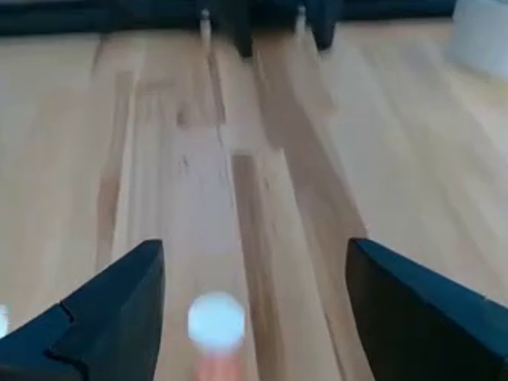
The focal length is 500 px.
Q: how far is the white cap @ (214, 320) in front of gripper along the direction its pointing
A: 9cm more.
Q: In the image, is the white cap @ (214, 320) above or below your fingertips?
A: The white cap @ (214, 320) appears below the fingertips in the image.
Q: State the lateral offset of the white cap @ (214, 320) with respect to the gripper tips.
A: I'd say 1cm to the left.
